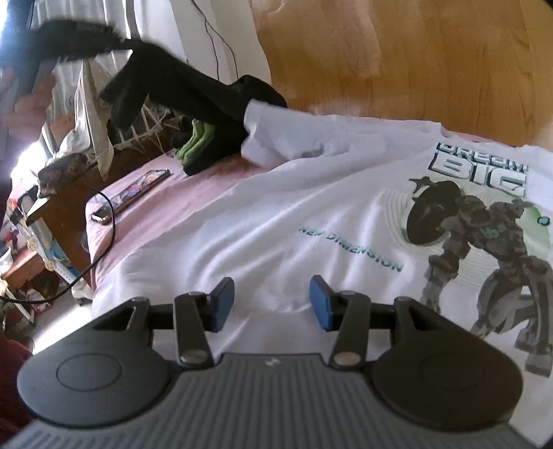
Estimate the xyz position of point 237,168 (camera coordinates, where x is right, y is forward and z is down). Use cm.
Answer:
(-5.4, 41.7, -8.4)

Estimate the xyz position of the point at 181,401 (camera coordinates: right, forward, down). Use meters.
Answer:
(-0.017, 0.038, 0.035)

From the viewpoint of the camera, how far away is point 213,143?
41.5 cm

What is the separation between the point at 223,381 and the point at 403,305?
0.065m

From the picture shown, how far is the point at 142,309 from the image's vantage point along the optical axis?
2.95 inches

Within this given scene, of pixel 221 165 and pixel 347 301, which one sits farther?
pixel 221 165

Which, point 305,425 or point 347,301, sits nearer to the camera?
point 305,425

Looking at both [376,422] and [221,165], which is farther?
[221,165]

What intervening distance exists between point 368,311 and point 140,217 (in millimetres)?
359

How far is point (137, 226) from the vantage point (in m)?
0.335

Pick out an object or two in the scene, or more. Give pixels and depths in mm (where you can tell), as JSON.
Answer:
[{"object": "white T-shirt", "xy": [277, 221]}, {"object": "pink bed", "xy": [166, 211], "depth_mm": 348}, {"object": "black garment", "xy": [180, 90]}]

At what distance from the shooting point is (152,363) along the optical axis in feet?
0.157

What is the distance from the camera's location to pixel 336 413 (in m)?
0.036

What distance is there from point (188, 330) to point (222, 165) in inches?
15.59

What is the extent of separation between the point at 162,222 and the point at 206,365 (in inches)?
11.92

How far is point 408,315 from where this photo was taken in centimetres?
6.9

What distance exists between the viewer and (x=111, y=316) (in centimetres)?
6.9

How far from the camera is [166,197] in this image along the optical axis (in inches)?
15.22
